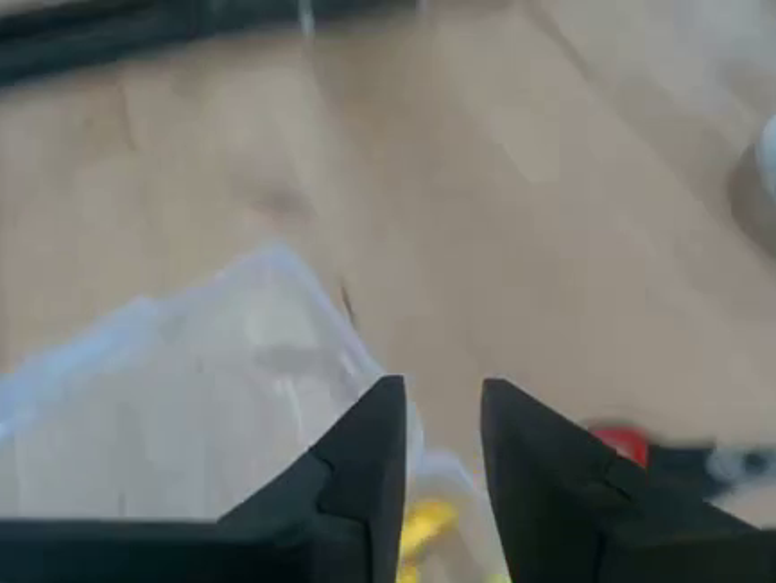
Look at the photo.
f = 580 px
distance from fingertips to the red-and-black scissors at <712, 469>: 21.8 cm.
